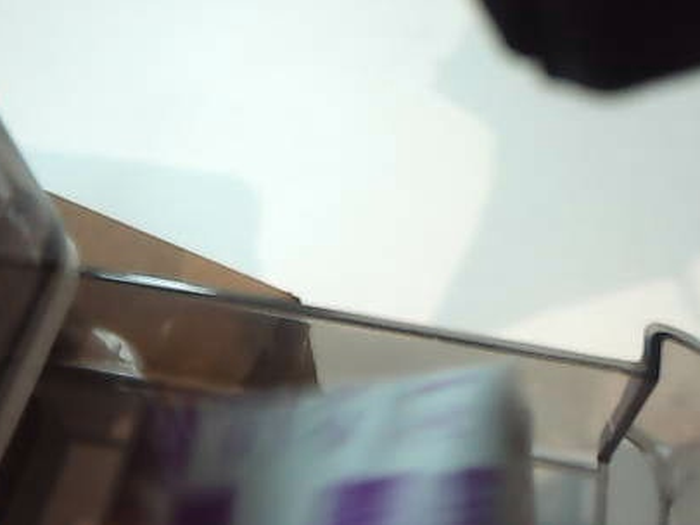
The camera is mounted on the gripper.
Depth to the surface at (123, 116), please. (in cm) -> about 35.3cm
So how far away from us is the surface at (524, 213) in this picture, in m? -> about 0.312m
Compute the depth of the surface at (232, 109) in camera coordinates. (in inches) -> about 13.8in
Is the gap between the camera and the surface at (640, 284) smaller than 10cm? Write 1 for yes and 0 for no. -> 0
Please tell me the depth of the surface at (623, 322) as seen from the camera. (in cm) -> about 28.3cm
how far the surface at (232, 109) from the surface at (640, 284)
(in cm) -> about 18.7cm
